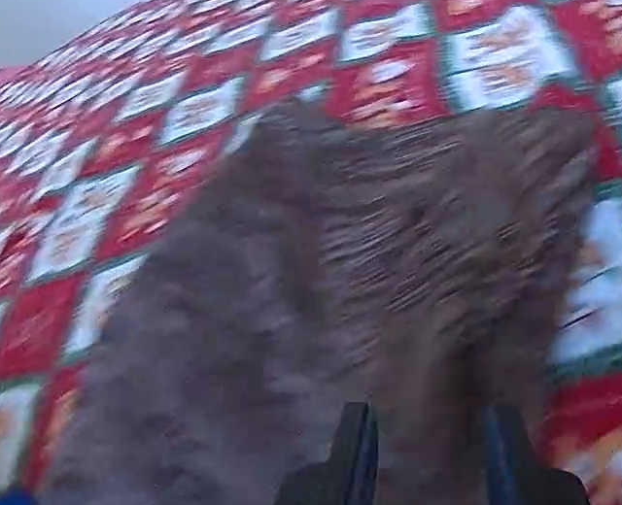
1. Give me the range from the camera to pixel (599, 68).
roughly 322mm
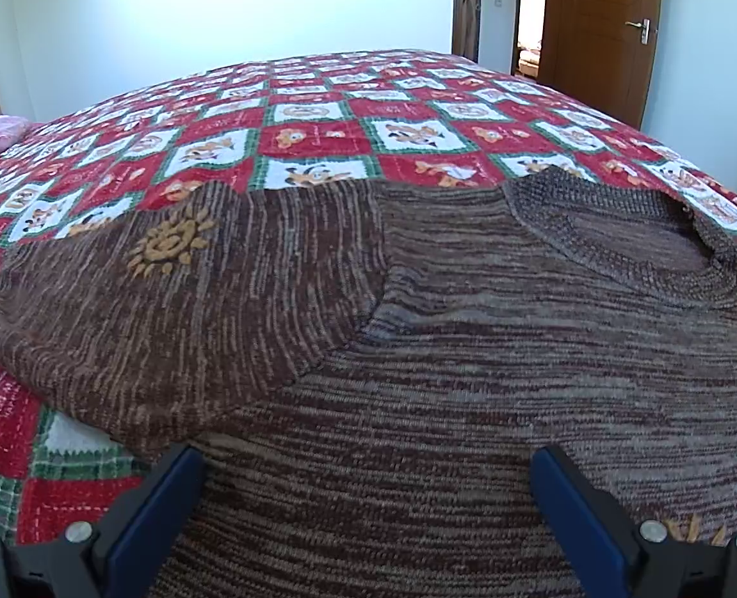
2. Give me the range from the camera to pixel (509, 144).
roughly 339mm
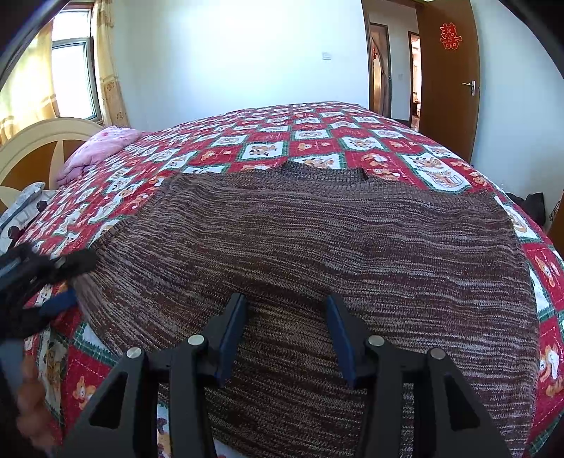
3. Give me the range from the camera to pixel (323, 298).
roughly 122mm
